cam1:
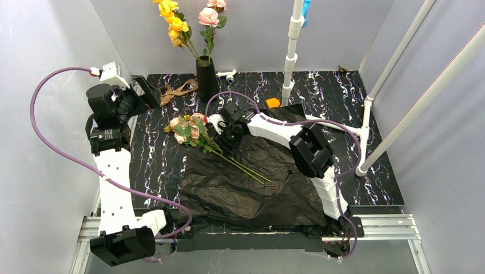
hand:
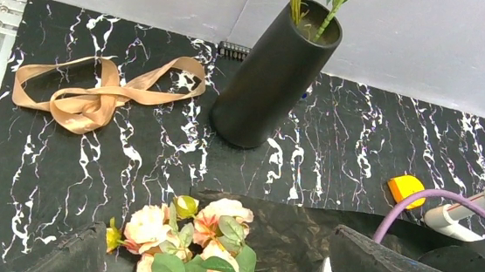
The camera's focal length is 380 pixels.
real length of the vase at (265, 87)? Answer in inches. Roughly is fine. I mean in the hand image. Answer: 9
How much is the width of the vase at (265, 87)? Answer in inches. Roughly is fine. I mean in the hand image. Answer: 3
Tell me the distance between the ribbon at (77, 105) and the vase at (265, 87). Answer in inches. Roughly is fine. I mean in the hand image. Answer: 10
